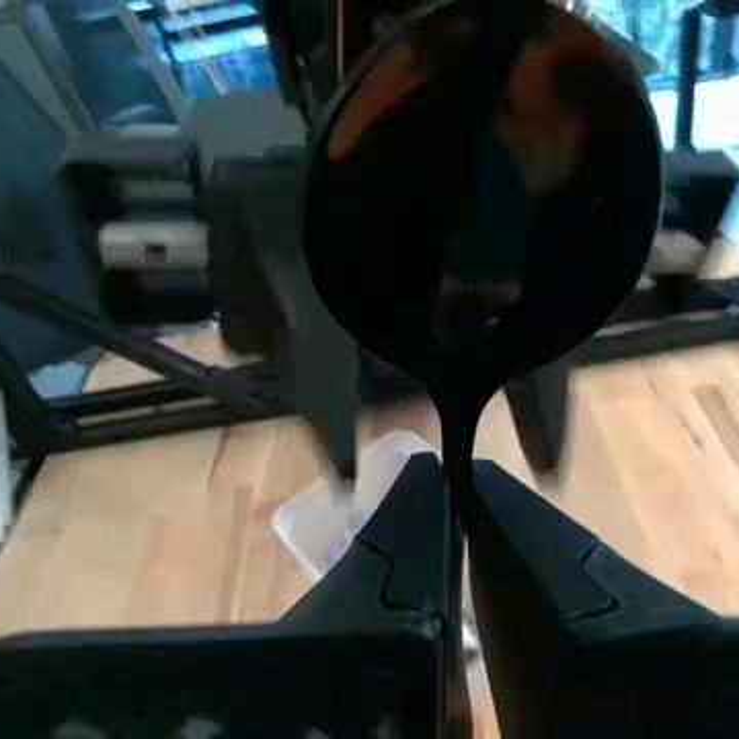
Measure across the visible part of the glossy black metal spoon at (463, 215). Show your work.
Physical size ≈ 5.2 cm
Opposite edges: (360, 342), (606, 42)
Size in pixels = √((606 - 360)² + (342 - 42)²) = 388 px
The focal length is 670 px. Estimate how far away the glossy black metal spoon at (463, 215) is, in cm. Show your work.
Depth = focal length · physical size / size in pixels = 670 · 5.2 / 388 = 9.0 cm
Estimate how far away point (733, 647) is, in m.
0.036
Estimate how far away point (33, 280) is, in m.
0.576
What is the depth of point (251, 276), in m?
0.171
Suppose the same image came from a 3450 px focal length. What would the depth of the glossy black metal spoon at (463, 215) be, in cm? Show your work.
Depth = focal length · physical size / size in pixels = 3450 · 5.2 / 388 = 46.2 cm
